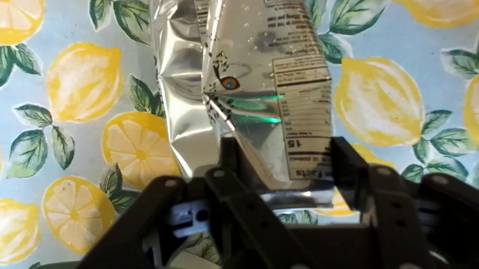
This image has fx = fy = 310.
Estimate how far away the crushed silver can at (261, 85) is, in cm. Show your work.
Physical size: about 6.6 cm
Edge pixels: (202, 87), (330, 84)
Size in pixels = sqrt((330 - 202)^2 + (87 - 84)^2) = 128 px
Depth = focal length * physical size / size in pixels = 310 * 6.6 / 128 = 16.0 cm
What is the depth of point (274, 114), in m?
0.155
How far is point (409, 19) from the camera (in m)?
0.252
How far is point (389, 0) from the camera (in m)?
0.251
